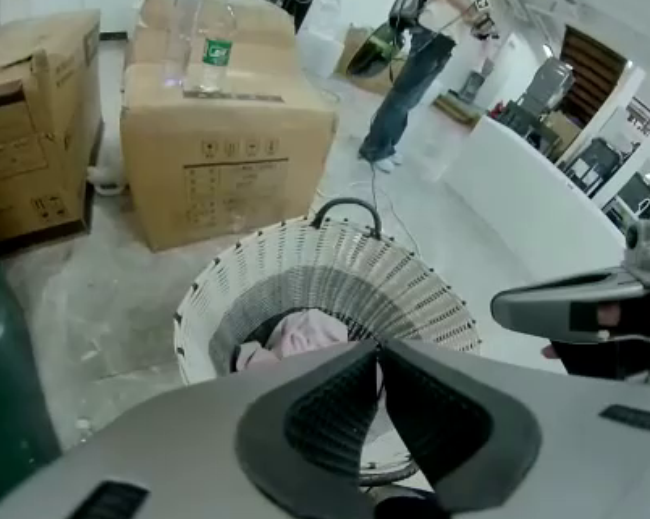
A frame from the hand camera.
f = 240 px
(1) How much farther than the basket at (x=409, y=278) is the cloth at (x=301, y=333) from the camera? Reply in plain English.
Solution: Approximately 4.3 inches.
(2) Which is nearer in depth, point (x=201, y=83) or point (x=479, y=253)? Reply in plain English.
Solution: Point (x=201, y=83) is in front.
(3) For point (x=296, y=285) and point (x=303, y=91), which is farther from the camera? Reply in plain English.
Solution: Farther: point (x=303, y=91)
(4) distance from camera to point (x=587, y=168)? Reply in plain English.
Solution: Somewhere near 71.2 inches.
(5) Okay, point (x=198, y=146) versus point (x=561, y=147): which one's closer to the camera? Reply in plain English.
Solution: Point (x=198, y=146) is nearer the lens.
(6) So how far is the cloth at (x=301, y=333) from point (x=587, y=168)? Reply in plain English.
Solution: Estimated: 146.4 inches.
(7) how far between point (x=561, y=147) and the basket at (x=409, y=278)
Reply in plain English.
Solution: Roughly 147.9 inches in a straight line.
